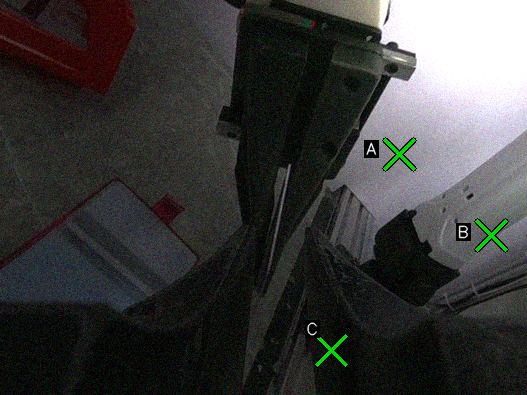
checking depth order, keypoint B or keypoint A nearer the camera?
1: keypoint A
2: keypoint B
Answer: 2: keypoint B
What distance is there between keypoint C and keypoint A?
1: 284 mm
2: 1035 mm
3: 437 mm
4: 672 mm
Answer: 4: 672 mm
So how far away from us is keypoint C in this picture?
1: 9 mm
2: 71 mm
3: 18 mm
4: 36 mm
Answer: 2: 71 mm
